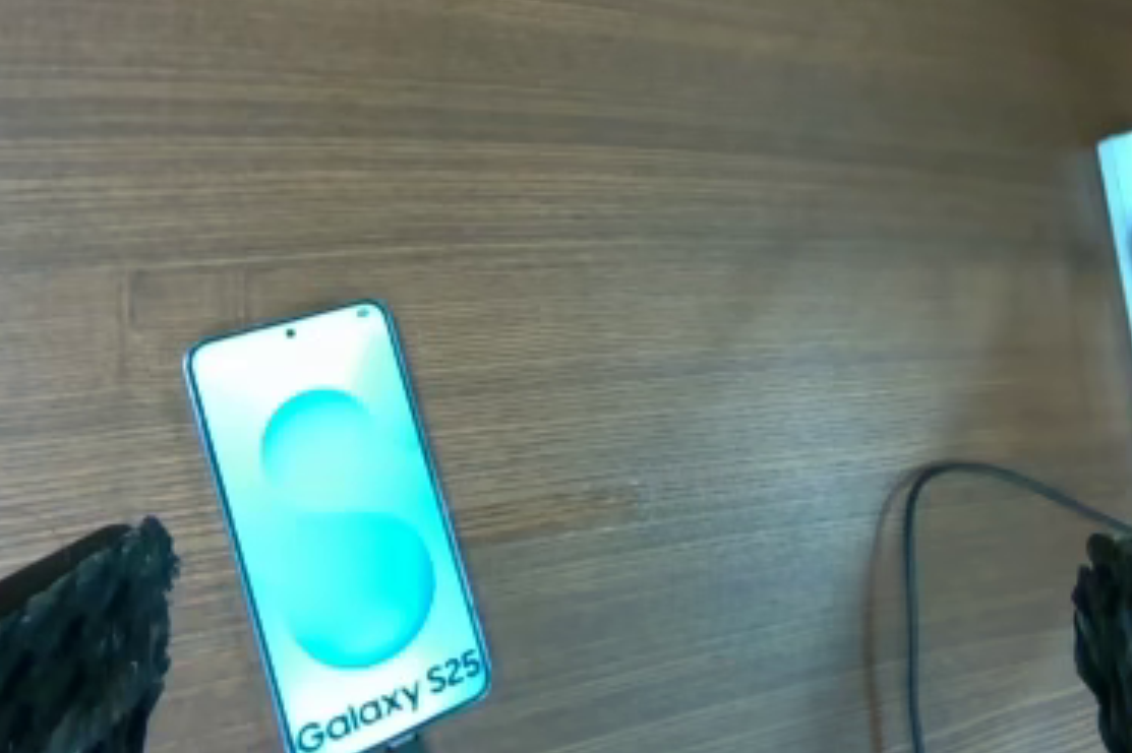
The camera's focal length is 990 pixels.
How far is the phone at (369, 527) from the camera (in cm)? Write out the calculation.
Real size ≈ 6.9 cm
Edges: (236, 563), (442, 508)
Size in pixels = √((442 - 236)² + (563 - 508)²) = 213 px
Depth = focal length × real size / size in pixels = 990 × 6.9 / 213 = 32.1 cm
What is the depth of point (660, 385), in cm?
41.4
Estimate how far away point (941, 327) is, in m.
0.503
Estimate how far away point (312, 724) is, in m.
0.314
